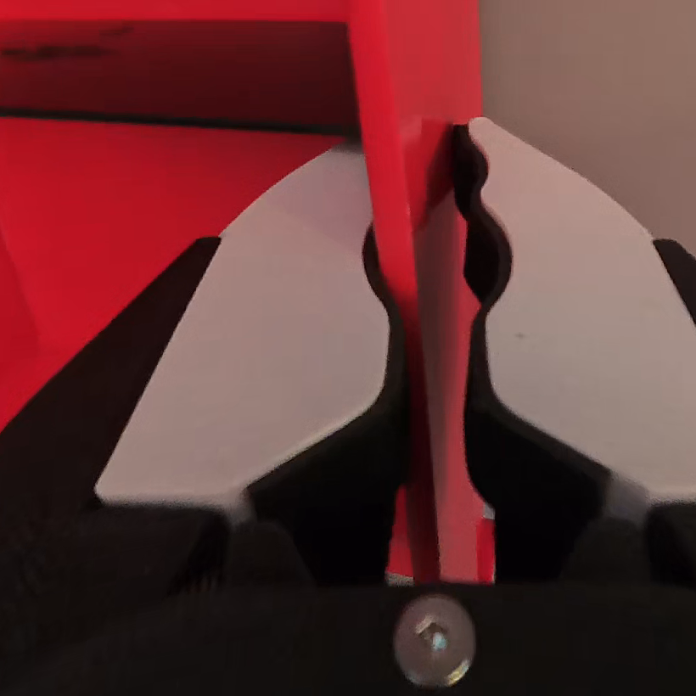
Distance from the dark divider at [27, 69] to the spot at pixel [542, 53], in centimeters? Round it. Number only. 12
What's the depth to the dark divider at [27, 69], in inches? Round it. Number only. 6
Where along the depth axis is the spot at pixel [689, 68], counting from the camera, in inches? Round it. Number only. 6
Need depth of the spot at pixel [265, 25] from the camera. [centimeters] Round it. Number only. 16
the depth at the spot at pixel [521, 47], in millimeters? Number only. 158
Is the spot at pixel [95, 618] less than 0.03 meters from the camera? Nope.
